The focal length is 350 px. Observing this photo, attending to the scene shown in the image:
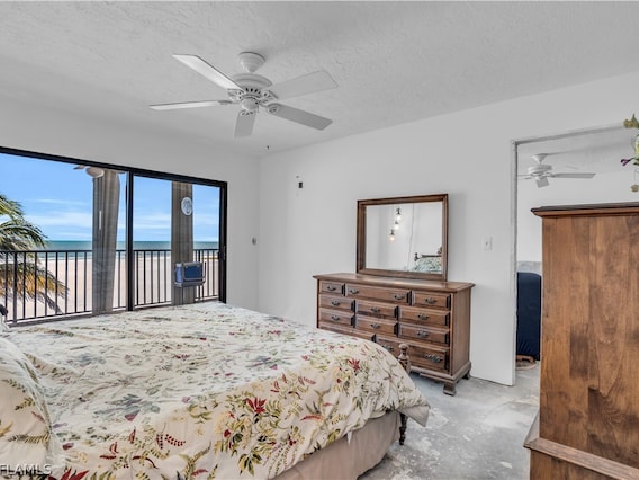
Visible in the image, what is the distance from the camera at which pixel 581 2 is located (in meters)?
1.79

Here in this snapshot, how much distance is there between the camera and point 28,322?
4.16 meters

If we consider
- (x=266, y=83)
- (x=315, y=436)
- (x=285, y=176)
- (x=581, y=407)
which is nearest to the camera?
(x=581, y=407)

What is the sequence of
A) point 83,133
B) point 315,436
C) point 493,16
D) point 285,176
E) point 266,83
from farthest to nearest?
point 285,176 > point 83,133 > point 266,83 > point 493,16 > point 315,436

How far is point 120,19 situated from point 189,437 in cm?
219

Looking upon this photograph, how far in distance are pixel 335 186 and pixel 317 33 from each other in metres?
2.39

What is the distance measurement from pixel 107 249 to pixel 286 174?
2.41 m

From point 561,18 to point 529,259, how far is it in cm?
359

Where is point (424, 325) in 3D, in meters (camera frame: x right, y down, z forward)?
(0.91, 0.73, 3.00)

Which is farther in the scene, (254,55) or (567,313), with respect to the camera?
(254,55)

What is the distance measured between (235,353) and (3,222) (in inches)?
130

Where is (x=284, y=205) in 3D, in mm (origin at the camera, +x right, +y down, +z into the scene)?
(-501, -492, 5076)

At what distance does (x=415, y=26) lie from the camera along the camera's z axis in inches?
79.9

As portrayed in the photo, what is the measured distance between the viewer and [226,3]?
6.16 feet

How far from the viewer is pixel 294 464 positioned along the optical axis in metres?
1.41

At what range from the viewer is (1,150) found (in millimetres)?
3297

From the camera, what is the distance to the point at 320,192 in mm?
4612

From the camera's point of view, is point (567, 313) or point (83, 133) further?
point (83, 133)

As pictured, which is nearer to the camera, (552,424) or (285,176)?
(552,424)

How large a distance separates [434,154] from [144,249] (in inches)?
155

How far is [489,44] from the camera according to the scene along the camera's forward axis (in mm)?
2181

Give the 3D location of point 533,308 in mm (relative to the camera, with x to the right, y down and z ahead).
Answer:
(2113, 670, 3390)

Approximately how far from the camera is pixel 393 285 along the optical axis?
3.18m
